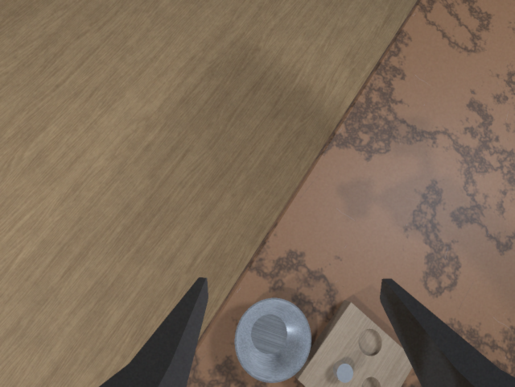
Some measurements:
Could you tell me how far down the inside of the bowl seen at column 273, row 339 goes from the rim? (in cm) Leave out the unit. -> 2
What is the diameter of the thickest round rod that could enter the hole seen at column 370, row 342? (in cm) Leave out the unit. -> 3
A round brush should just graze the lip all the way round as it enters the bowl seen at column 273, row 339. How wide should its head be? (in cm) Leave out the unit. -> 8
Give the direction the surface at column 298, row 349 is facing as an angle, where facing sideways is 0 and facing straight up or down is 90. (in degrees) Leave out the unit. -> 39
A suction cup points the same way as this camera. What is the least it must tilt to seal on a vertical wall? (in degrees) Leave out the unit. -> 75
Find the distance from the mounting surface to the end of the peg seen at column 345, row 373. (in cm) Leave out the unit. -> 1
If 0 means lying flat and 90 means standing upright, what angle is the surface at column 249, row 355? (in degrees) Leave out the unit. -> 48
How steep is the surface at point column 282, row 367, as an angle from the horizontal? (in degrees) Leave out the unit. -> 51
